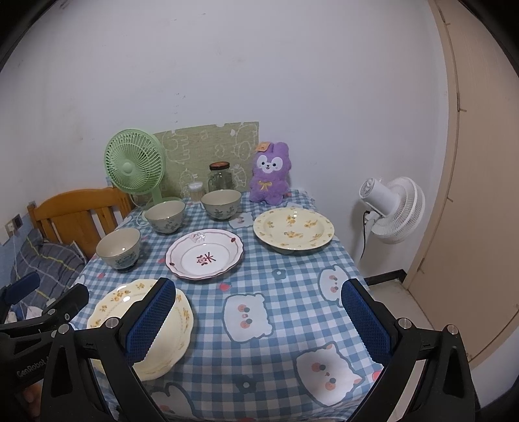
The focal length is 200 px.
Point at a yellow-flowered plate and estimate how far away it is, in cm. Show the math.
Pixel: (289, 229)
Edges: (254, 230), (333, 227)
Size in the image = √((333 − 254)² + (230 − 227)²) = 79 px
Physical size ≈ 20.2 cm
Depth = focal length × physical size / size in the image = 200 × 20.2 / 79 = 51.1 cm
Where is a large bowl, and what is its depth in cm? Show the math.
Pixel: (226, 208)
Edges: (202, 204), (239, 204)
Size in the image = 239 − 202 = 37 px
Physical size ≈ 10.2 cm
Depth = focal length × physical size / size in the image = 200 × 10.2 / 37 = 55.1 cm
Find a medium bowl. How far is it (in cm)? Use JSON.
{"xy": [168, 210], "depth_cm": 57.1}
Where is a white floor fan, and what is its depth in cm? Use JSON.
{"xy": [397, 204], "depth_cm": 62.5}
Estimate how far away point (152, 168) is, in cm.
50.2
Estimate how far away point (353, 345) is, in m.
0.24
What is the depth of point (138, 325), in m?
0.07
